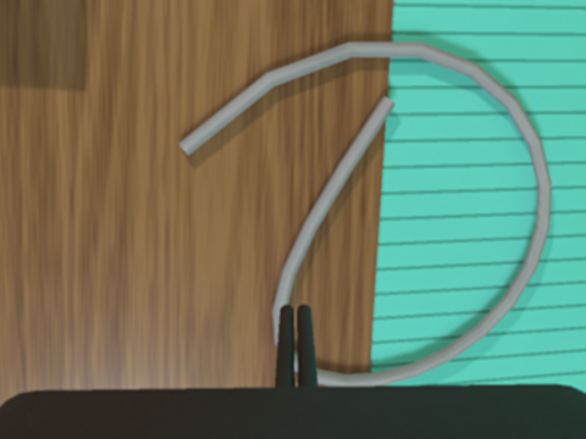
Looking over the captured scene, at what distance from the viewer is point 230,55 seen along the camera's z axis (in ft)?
0.865

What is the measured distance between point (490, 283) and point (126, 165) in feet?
0.588

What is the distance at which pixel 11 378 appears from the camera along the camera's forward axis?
10.64 inches

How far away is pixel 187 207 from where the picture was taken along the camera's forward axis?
27.1 cm

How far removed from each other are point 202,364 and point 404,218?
11.5 centimetres

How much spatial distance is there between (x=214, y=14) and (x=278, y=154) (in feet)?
0.213

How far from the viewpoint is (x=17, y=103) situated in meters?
0.254

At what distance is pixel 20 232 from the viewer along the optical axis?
262 millimetres

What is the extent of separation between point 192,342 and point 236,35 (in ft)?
0.447

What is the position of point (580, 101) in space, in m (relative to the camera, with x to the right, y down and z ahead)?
(0.137, -0.056, 0.293)

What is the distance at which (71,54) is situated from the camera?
254mm

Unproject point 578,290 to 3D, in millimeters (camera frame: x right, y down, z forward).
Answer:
(143, 36, 309)

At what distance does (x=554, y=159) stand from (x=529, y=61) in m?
0.048

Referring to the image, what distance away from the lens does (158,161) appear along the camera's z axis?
266 millimetres

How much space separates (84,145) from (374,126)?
12.4 cm

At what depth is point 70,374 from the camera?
10.79 inches

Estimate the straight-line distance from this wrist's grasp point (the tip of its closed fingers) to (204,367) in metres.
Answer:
0.131

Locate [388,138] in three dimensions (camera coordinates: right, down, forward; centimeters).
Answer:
(4.4, -3.7, 28.2)

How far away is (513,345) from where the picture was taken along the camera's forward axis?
0.308 m
